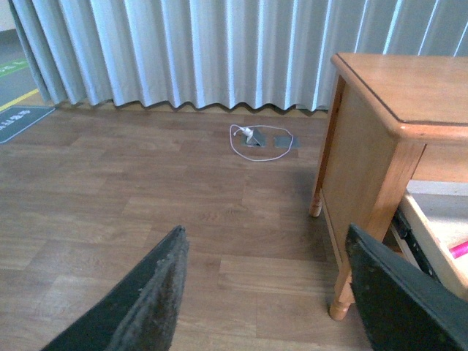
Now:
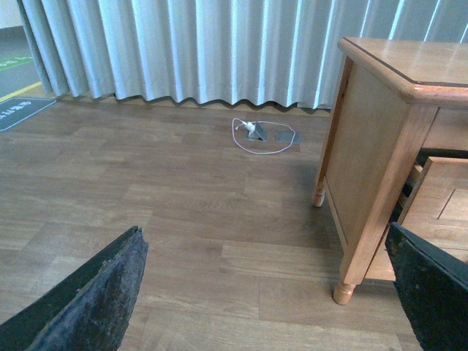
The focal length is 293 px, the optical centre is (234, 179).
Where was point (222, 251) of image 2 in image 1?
[220, 267]
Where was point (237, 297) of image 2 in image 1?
[235, 315]
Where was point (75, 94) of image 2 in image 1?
[73, 101]
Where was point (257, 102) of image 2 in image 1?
[255, 106]
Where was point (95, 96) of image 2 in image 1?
[93, 103]
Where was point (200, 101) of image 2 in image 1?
[198, 105]
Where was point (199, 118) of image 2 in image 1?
[198, 123]
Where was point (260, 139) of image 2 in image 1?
[258, 145]
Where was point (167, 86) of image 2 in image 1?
[165, 91]
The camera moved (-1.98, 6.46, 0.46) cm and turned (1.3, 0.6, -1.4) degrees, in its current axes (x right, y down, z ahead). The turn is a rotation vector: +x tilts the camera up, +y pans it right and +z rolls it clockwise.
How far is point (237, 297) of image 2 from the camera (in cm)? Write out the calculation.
In image 1: (235, 315)
Lens distortion: small
With the camera's turn undone = (235, 315) rotated by (-1.3, -0.6, 1.4) degrees = (228, 323)
Disparity in y = 323 - 297 = 26 px
Pixels from centre = 323 - 179 = 144 px
Depth = (focal length · move down - pixels from centre · move ahead) / disparity = (293 · 6.46 - 144 · 0.46) / 26 = (1892.78 - 66.24) / 26 = 1826.54 / 26 = 70.3 cm
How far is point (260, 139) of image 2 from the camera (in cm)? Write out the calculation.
In image 1: (258, 145)
Lens distortion: small
With the camera's turn undone = (258, 145) rotated by (-1.3, -0.6, 1.4) degrees = (256, 152)
Disparity in y = 152 - 139 = 13 px
Pixels from centre = 152 - 179 = -27 px
Depth = (focal length · move down - pixels from centre · move ahead) / disparity = (293 · 6.46 - (-27) · 0.46) / 13 = (1892.78 - (-12.42)) / 13 = 1905.2 / 13 = 146.6 cm
